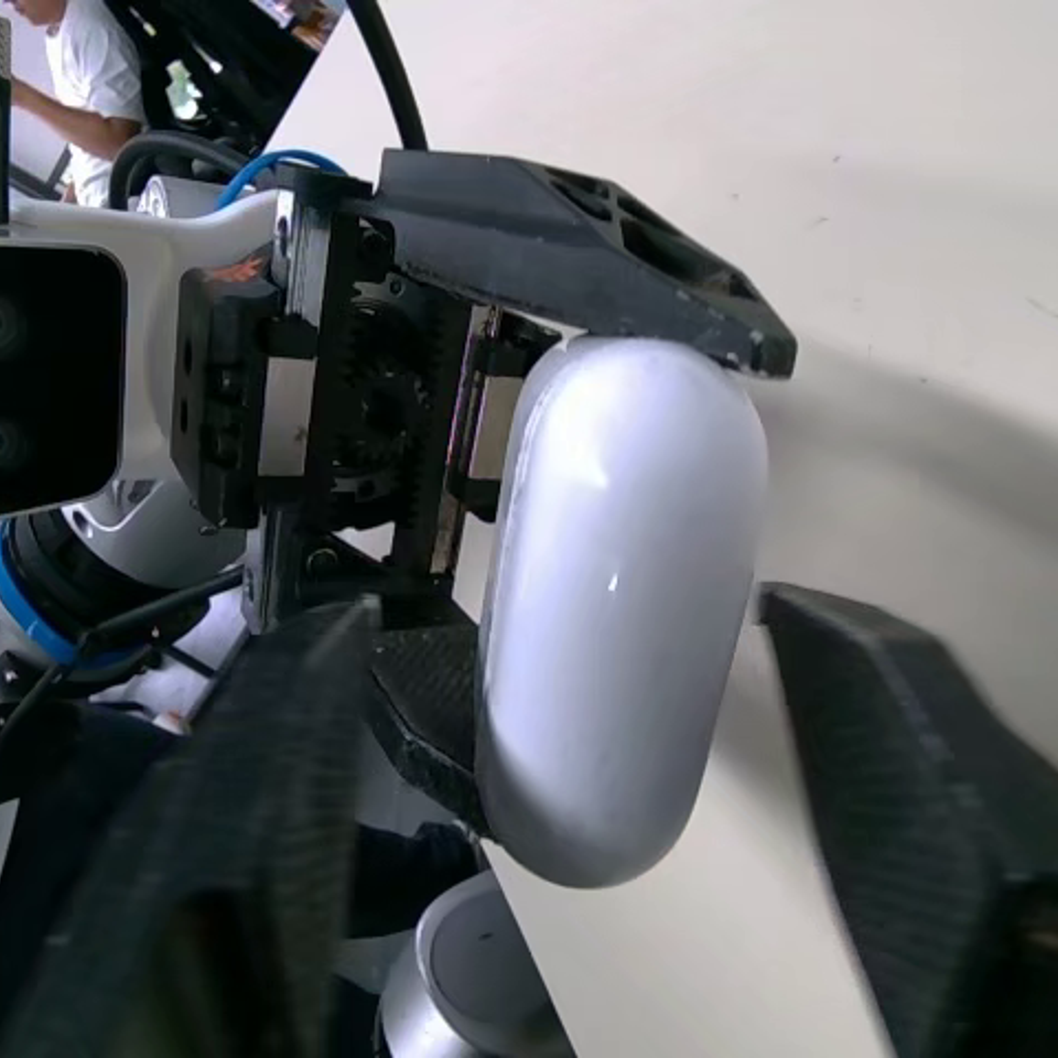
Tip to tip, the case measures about 5.1cm.
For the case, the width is 2.5cm.
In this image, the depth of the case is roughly 7.5cm.
